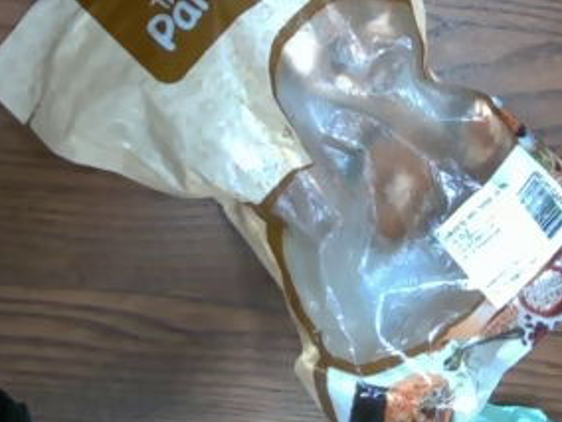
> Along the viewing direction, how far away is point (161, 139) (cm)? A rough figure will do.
21 centimeters.
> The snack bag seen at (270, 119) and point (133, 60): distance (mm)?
47 millimeters.
